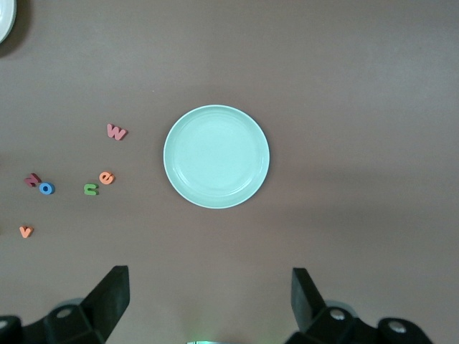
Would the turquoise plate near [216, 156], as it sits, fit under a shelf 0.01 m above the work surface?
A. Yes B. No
B
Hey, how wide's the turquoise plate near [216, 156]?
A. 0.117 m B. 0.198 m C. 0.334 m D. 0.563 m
B
